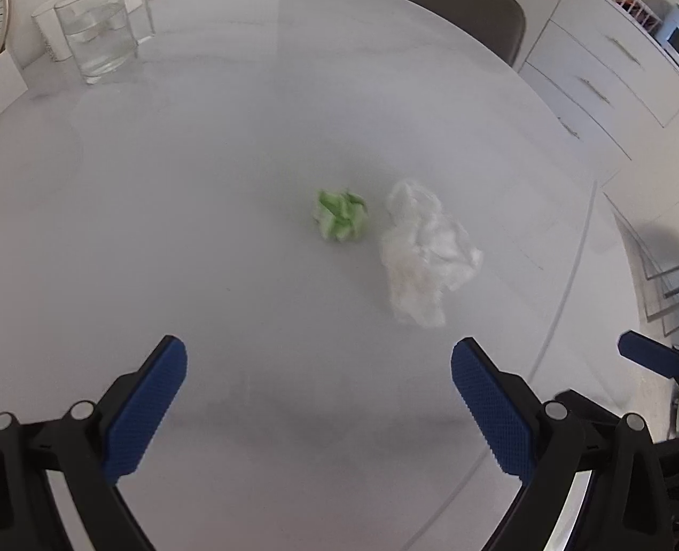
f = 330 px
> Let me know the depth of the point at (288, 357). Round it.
About 0.21 m.
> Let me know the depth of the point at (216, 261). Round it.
About 0.23 m.
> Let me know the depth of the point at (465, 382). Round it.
About 0.10 m.
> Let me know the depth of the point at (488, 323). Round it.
About 0.25 m.
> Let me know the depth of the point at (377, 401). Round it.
About 0.21 m.
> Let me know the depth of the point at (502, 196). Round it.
About 0.30 m.
